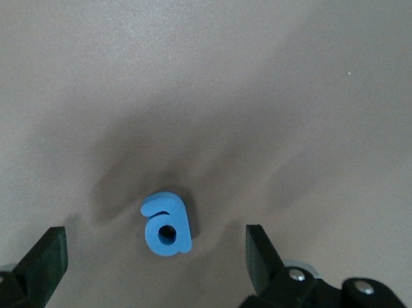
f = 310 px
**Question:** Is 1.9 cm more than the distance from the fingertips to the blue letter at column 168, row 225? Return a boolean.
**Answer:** True

